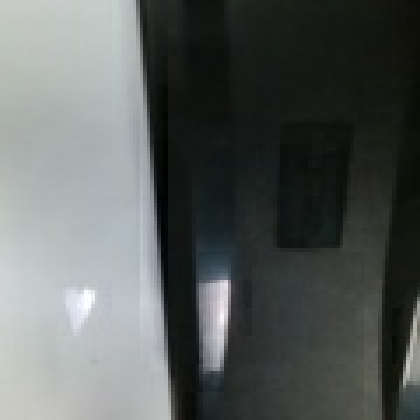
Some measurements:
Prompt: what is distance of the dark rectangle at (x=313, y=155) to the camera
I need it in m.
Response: 0.076 m

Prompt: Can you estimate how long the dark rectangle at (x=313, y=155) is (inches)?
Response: 0.8 in

